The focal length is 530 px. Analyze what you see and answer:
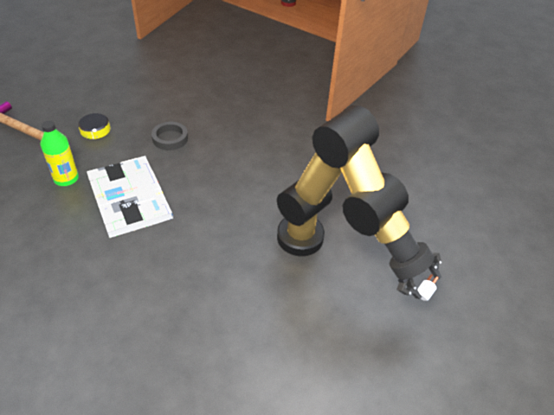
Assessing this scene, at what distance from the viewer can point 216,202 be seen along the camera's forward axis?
1.381m

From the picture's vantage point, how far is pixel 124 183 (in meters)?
1.385

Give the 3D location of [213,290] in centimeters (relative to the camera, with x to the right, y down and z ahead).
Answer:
(-14.2, 18.7, 119.3)

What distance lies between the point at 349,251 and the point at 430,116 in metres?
0.632

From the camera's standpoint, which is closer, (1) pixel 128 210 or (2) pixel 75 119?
(1) pixel 128 210

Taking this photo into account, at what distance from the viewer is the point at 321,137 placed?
38.59 inches

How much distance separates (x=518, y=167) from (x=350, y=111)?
0.776 m

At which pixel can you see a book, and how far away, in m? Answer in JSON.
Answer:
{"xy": [129, 196], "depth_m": 1.354}

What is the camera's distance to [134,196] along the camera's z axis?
4.444 ft

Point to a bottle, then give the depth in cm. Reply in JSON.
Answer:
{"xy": [58, 155], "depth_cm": 132.7}

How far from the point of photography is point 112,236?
128.8 centimetres

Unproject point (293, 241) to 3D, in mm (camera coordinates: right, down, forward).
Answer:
(38, 81, 1255)

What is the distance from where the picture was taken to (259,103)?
168.7 centimetres

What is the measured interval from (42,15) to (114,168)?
967 millimetres

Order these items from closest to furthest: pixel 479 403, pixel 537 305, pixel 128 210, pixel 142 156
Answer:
pixel 479 403 < pixel 537 305 < pixel 128 210 < pixel 142 156

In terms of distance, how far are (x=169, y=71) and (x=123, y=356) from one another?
3.427ft

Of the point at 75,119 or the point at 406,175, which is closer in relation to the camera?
the point at 406,175

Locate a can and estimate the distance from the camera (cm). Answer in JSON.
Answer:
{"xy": [94, 125], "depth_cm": 152.2}

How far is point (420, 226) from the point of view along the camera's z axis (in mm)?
1353

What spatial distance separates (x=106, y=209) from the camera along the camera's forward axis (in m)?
1.320
